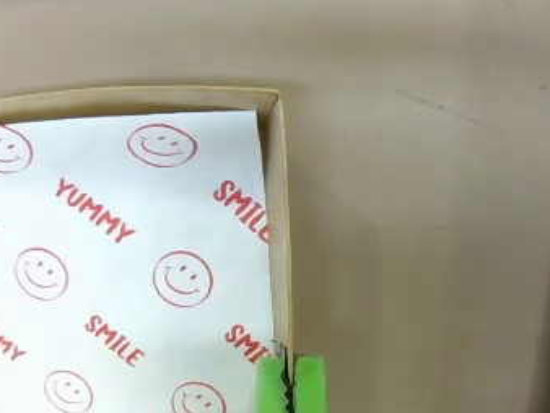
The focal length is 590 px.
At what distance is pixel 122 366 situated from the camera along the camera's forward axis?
165 mm

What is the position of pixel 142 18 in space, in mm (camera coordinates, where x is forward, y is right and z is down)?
(152, -36, -51)

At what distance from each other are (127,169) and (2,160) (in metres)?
0.037

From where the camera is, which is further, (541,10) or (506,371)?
(506,371)

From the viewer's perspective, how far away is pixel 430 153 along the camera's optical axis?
0.152m

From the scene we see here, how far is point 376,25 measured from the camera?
146 millimetres

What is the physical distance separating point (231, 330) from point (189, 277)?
0.76 inches

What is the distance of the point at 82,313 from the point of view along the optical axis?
0.529 ft

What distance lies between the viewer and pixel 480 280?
0.158 m

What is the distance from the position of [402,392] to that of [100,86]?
0.125m

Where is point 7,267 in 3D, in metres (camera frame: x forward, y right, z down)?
(0.159, -0.078, 0.017)

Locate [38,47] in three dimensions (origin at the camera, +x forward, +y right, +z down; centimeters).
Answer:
(15.6, -6.8, -4.6)

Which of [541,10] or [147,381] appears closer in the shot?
[541,10]

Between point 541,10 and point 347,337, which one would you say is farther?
point 347,337

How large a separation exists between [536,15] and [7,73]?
0.148 meters

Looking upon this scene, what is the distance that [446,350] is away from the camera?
0.164m

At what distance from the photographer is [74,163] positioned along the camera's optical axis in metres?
0.149

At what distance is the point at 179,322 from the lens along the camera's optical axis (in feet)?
0.524

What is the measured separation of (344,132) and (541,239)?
0.207 ft

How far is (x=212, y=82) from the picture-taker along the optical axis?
0.154m
